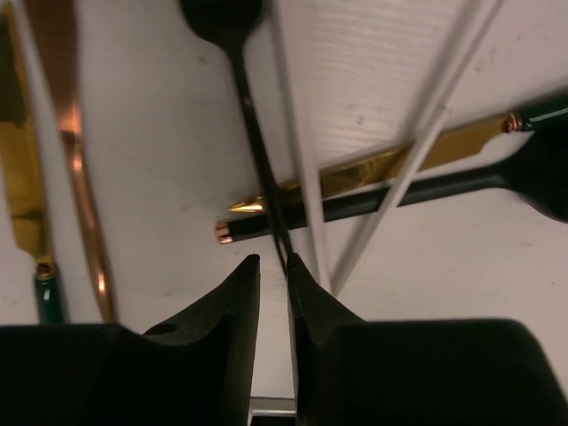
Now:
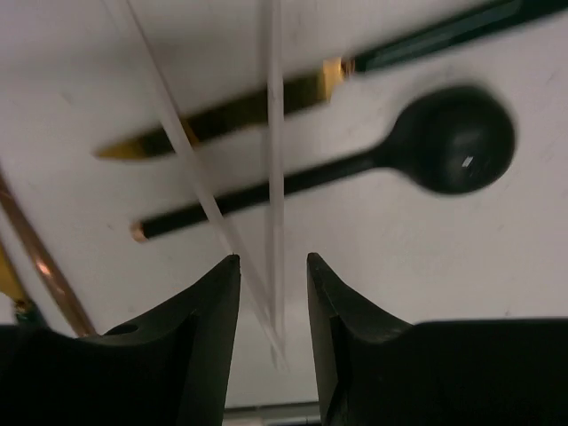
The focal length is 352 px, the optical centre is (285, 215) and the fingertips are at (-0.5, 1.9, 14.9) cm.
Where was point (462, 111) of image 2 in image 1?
out of view
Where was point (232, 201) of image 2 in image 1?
[337, 205]
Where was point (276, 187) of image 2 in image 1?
[396, 194]
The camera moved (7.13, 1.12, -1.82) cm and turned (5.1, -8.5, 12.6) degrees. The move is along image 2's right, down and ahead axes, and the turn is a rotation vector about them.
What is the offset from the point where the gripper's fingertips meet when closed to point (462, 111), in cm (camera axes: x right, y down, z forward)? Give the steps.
Same point in image 1: out of view, so can't triangulate
Depth ≈ 13.2 cm
Right of the camera = (x − centre x) × depth / focal length = (462 − 285) × 13.2 / 352 = 6.6 cm
Down from the camera = (y − centre y) × depth / focal length = (111 − 215) × 13.2 / 352 = -3.9 cm
From the fingertips = (right, down, depth) − fingertips = (6.6, -3.9, 13.2) − (-0.5, 1.9, 14.9) = (7.1, -5.8, -1.7) cm
Between the fingers? no
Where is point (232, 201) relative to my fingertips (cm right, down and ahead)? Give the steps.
Same point in image 1: (337, 205)
Lens distortion: small
Corrected for the turn = (337, 205) rotated by (-5.1, 8.5, -12.6) degrees = (391, 219)
Disparity in x = 391 − 232 = 159 px
Pixels from centre = 391 − 285 = 106 px
Depth = (focal length × move right − pixels from centre × move ahead) / disparity = (352 × 7.13 − 106 × (-1.82)) / 159 = (2509.76 − (-192.92)) / 159 = 2702.68 / 159 = 17.0 cm
Right of the camera = (x − centre x) × depth / focal length = (232 − 285) × 17.0 / 352 = -2.6 cm
Down from the camera = (y − centre y) × depth / focal length = (201 − 215) × 17.0 / 352 = -0.7 cm
From the fingertips = (right, down, depth) − fingertips = (-2.6, -0.7, 17.0) − (-0.5, 1.9, 14.9) = (-2.1, -2.6, 2.1) cm
Between the fingers? no
